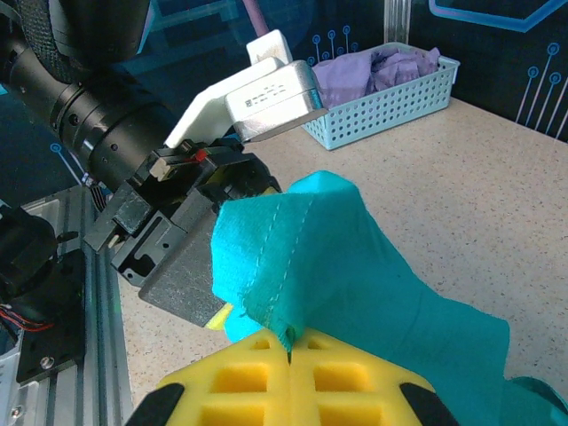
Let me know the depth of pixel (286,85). 15.7 cm
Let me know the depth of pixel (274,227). 8.4 cm
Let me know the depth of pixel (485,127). 61.2 cm
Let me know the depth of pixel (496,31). 58.7 cm
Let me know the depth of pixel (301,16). 69.2 cm
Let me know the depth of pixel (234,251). 8.4 cm
